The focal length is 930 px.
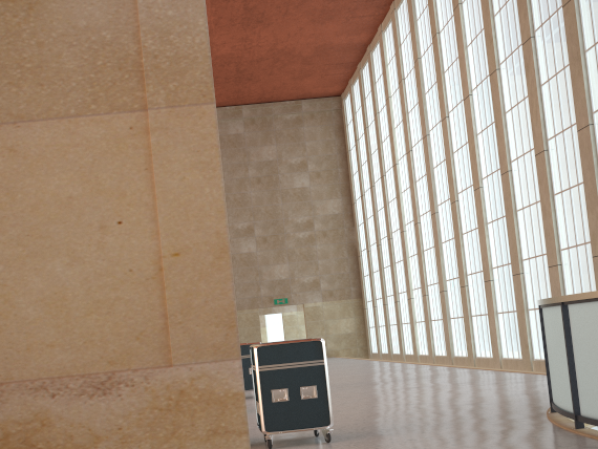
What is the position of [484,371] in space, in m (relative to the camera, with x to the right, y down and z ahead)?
(5.46, 4.37, 27.68)

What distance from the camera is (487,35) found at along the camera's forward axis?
33.4 metres

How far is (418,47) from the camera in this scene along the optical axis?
141 feet

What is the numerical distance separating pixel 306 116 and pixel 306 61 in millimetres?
8741

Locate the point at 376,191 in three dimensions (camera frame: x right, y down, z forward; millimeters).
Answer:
(4479, -1894, 55255)

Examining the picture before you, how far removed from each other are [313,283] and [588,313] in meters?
50.3

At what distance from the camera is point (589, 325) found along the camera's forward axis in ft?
38.0

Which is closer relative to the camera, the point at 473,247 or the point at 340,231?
the point at 473,247

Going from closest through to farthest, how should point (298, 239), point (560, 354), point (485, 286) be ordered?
1. point (560, 354)
2. point (485, 286)
3. point (298, 239)

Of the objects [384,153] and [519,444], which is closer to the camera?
[519,444]

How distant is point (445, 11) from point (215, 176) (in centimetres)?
3287

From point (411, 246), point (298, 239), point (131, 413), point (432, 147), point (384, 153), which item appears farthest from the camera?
point (298, 239)

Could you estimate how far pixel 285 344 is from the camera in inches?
531

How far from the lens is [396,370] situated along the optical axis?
33.7m

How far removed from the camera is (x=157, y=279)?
24.1ft

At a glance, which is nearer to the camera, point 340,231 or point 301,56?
point 301,56

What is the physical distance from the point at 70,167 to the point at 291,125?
55964 mm

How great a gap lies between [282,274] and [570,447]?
167 ft

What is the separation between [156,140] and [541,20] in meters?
23.5

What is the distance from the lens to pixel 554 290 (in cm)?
2900

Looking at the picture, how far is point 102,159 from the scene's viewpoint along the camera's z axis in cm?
742

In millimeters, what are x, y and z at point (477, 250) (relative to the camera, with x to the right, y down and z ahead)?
(6931, 1034, 36808)

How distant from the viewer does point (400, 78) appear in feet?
153
